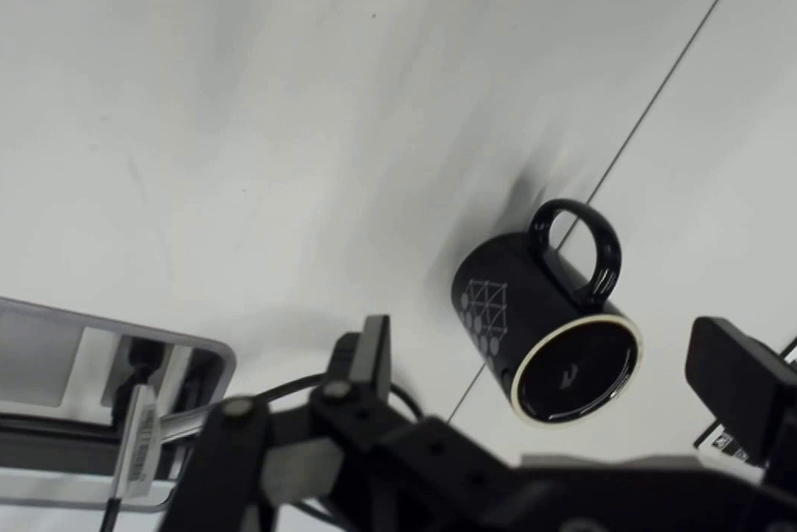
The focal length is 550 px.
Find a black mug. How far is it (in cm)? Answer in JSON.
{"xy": [529, 320], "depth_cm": 29.7}
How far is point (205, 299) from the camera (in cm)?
33.0
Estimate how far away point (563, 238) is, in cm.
38.8
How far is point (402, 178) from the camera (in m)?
0.328
